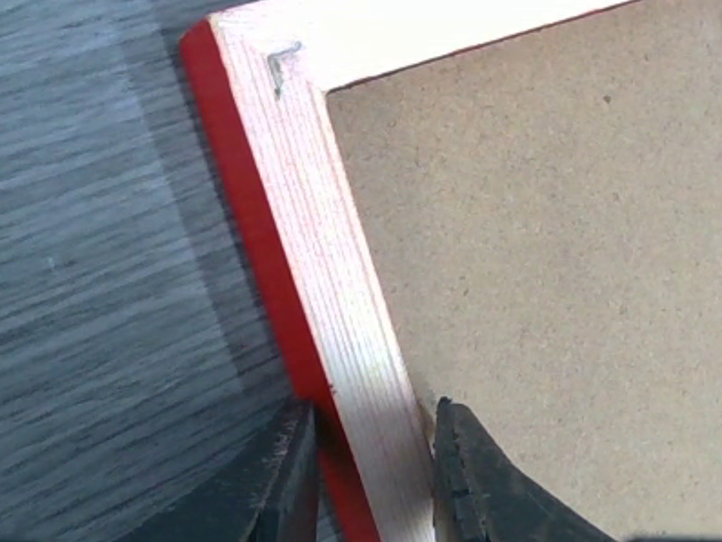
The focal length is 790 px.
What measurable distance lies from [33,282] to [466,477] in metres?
0.076

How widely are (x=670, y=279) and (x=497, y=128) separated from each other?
0.191ft

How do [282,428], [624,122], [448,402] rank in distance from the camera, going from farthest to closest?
[624,122] → [448,402] → [282,428]

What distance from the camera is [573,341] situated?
0.551ft

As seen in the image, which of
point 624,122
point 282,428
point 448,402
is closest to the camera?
point 282,428

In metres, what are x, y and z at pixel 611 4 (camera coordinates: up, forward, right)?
(0.056, 0.167, 0.053)

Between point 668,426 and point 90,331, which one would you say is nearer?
point 90,331

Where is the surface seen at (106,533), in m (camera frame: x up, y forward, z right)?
(-0.046, 0.135, -0.044)

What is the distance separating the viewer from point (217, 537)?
0.266ft

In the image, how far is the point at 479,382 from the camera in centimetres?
15.8

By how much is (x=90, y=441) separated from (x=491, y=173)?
90mm

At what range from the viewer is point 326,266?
0.137 metres

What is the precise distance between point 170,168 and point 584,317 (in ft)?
0.300

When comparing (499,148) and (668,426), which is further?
(668,426)

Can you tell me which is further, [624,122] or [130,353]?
[624,122]

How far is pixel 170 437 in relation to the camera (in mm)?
139

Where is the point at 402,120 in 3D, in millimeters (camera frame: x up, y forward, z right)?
(28, 148, 8)

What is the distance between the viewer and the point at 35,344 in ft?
0.423

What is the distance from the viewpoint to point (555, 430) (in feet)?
0.547

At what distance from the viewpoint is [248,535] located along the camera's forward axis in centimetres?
8.3

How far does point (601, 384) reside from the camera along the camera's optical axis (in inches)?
6.77

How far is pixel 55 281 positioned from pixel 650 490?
0.453ft

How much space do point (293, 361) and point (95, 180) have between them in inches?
1.82
